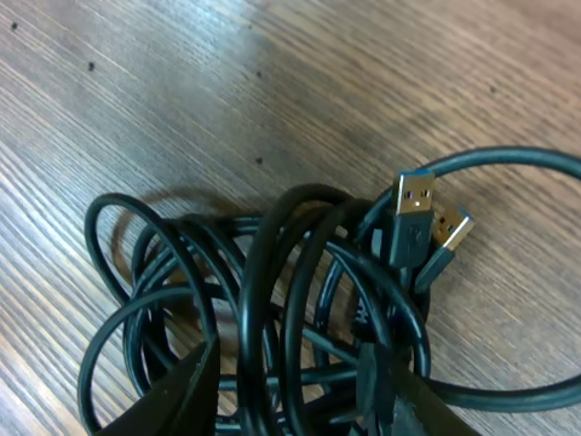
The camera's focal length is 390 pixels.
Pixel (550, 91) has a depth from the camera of 133 mm.
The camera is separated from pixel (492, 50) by 137 mm.
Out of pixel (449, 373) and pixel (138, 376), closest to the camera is pixel (449, 373).
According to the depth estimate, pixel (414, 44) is 145 mm from the camera.
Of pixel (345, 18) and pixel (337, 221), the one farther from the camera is pixel (345, 18).
